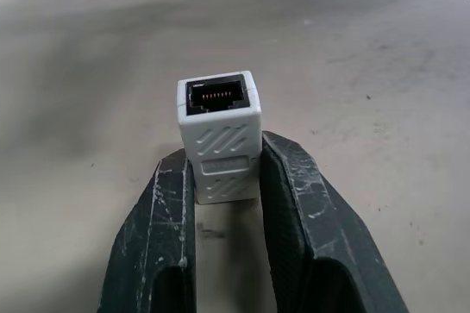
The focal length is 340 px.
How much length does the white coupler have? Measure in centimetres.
4 centimetres
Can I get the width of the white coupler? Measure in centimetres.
2 centimetres
